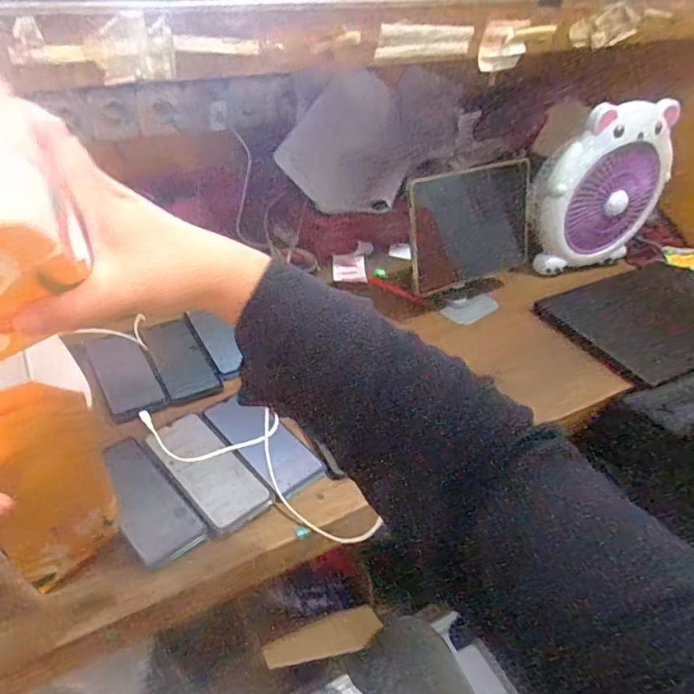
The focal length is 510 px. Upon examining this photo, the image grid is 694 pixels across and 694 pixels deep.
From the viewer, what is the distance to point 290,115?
2.857 ft

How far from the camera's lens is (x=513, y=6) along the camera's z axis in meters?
0.746

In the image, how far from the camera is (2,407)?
300 millimetres

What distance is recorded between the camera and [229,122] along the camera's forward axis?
0.867m

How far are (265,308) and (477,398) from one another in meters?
0.213

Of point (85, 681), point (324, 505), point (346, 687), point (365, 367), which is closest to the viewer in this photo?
point (365, 367)

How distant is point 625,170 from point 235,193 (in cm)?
63.2

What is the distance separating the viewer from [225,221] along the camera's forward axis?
935 mm

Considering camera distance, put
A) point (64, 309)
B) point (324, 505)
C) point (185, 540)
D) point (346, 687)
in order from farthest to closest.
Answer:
point (346, 687)
point (324, 505)
point (185, 540)
point (64, 309)

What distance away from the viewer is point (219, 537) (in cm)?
50.0

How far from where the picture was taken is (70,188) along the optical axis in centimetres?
25.7

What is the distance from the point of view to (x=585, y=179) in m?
0.896

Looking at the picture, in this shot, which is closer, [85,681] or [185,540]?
[185,540]

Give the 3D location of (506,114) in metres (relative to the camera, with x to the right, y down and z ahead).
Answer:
(0.236, -0.351, 0.873)

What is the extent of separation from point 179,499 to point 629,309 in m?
0.725

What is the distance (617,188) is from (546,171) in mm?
117

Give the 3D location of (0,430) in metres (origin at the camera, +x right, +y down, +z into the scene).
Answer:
(-0.226, 0.054, 0.301)

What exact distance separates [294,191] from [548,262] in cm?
46.5

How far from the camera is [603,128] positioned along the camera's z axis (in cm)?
86.6

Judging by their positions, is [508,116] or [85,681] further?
[508,116]

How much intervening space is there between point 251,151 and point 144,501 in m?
0.628

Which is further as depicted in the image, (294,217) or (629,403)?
(294,217)

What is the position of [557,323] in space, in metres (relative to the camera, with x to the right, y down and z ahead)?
(0.328, -0.031, 0.876)
